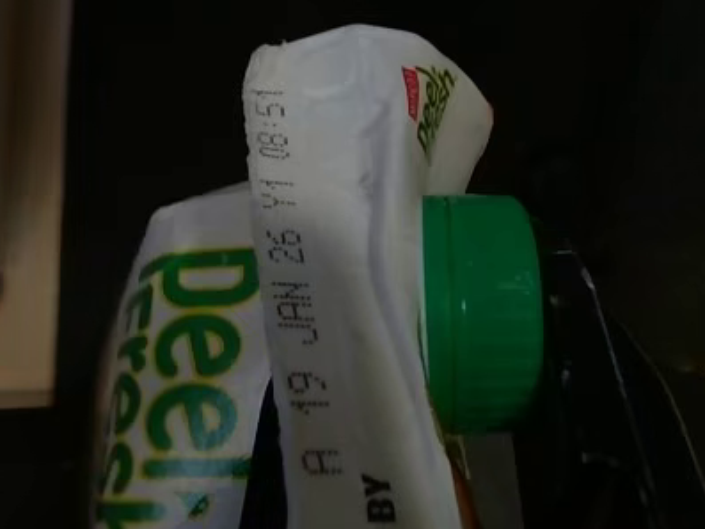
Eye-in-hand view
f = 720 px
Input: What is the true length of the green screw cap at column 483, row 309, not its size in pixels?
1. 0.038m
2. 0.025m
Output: 2. 0.025m
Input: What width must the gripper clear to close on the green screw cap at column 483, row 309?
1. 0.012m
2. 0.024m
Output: 1. 0.012m
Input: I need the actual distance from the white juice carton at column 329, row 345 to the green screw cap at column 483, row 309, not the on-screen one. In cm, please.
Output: 1.6cm
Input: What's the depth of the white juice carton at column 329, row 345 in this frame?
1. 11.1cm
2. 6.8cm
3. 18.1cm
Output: 2. 6.8cm
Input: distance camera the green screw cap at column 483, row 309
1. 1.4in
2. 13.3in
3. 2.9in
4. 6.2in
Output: 3. 2.9in
